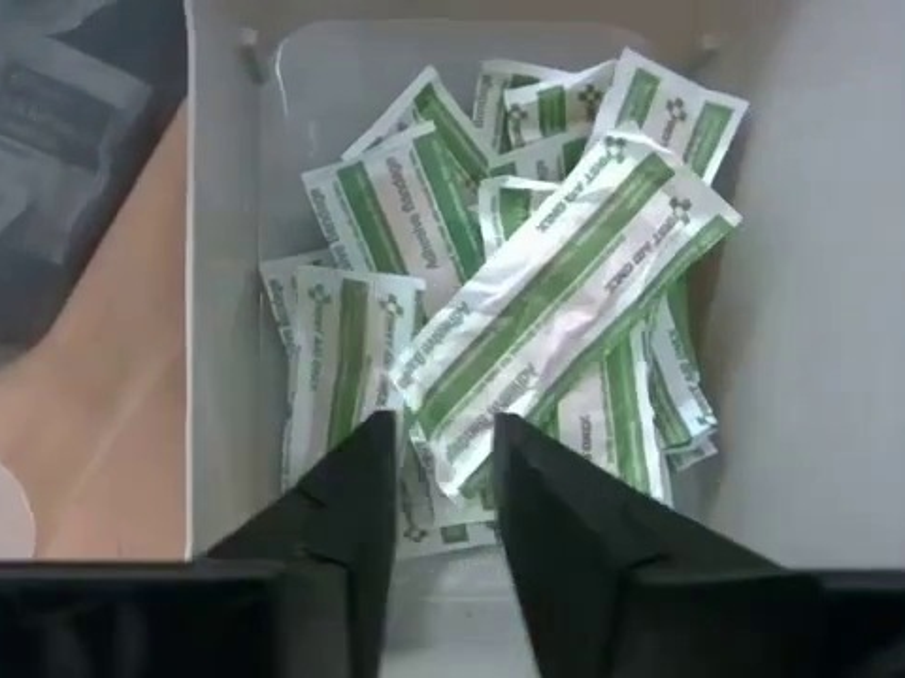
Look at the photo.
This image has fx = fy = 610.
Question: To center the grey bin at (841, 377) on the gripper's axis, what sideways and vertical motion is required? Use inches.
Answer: right by 3.1 inches and up by 0.3 inches

